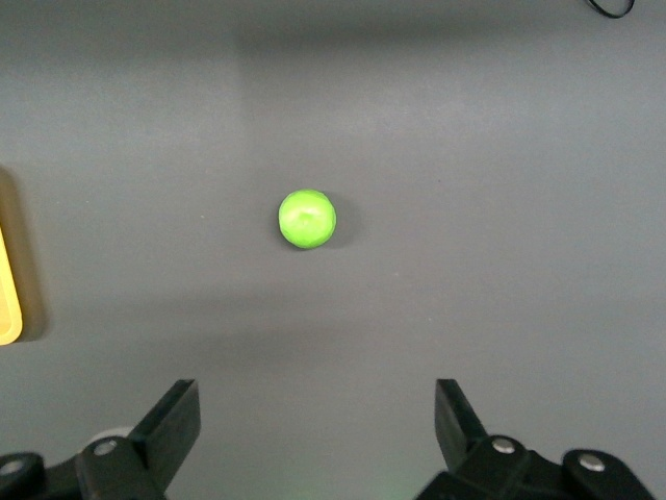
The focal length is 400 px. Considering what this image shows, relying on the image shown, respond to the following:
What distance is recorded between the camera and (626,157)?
556 mm

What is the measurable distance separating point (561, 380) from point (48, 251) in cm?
80.1

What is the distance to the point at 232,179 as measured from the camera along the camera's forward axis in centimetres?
56.4

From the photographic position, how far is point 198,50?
53.1 cm

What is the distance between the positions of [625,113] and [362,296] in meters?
0.442

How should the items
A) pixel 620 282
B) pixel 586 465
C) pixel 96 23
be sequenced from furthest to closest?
pixel 620 282, pixel 96 23, pixel 586 465

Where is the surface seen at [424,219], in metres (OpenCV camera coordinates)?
(0.126, -0.046, 0.574)

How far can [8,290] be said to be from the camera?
57.3 centimetres

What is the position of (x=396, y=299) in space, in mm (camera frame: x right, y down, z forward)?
(91, 71, 598)

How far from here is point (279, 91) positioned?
0.541 metres

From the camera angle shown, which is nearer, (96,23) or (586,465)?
(586,465)

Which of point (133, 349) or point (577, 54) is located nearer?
point (577, 54)

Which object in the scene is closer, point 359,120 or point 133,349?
point 359,120

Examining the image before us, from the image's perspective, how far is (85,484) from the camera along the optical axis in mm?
94

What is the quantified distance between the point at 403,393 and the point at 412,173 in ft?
1.105

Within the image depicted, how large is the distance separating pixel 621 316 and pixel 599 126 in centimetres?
28.3

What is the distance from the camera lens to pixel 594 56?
531 millimetres

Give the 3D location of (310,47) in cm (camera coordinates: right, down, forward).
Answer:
(-3.3, -27.0, 53.0)

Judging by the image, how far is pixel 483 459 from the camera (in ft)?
0.328

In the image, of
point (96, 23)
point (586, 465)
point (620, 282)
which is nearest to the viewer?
point (586, 465)

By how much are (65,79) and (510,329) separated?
724 mm

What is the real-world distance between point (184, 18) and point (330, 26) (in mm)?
192

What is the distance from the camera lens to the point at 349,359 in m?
0.617
